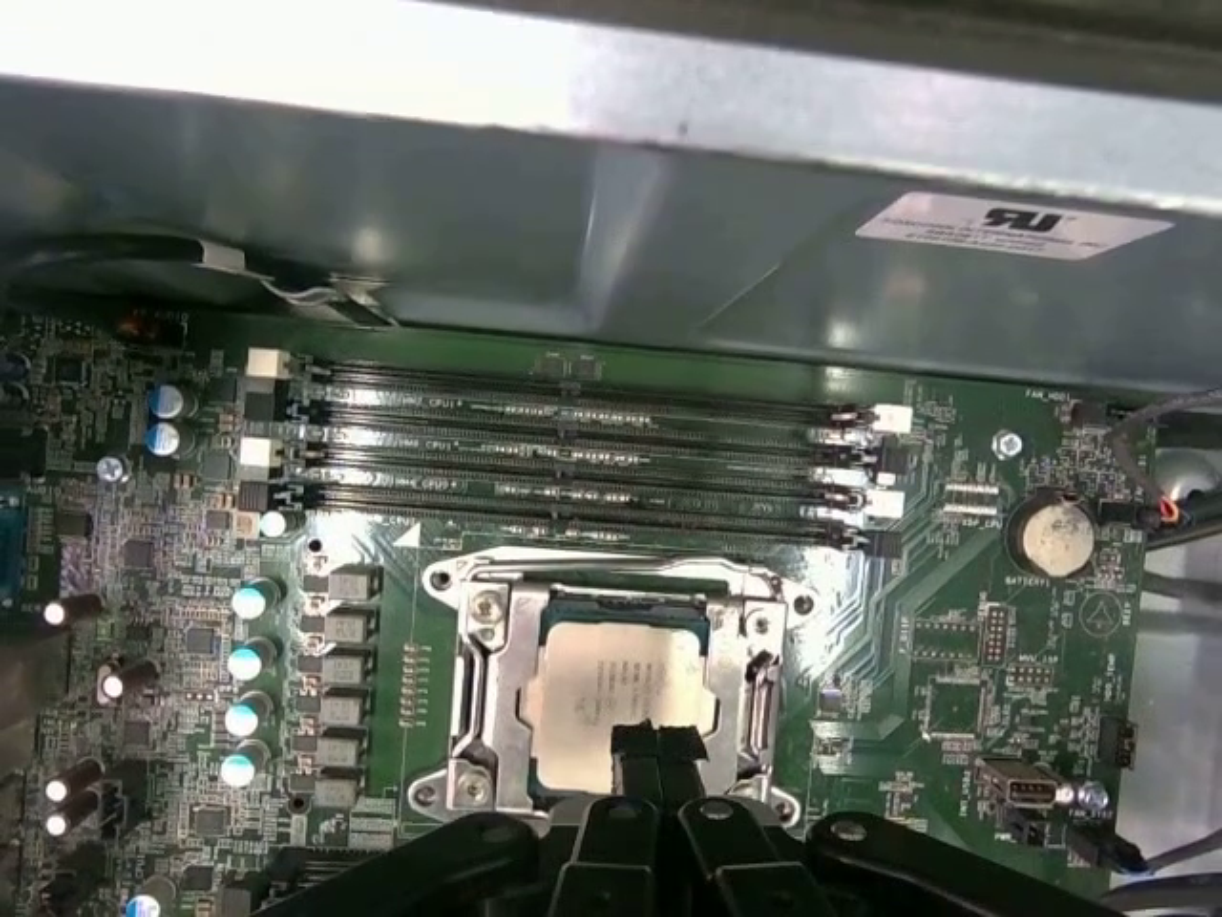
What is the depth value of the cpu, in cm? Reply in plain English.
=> I'd say 19.1 cm.
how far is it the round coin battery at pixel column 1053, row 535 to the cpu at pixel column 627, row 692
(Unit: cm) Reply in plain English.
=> About 12.1 cm.
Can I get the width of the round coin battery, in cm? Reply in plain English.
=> That'd be about 2.4 cm.
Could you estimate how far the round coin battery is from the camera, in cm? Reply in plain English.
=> I'd say 20.0 cm.
